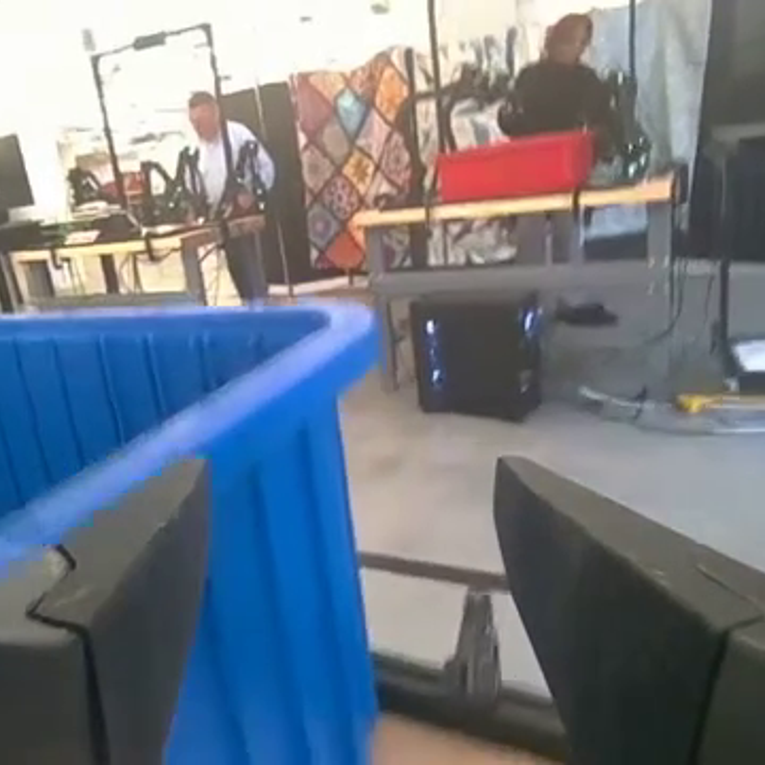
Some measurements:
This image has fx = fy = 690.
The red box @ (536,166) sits 260.5 cm from the camera.
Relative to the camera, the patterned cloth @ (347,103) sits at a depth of 382.6 cm.
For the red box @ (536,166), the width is 21.0 cm.
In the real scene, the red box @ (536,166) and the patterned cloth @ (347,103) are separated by 155.9 cm, point to point.
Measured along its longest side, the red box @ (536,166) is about 60.3 cm.
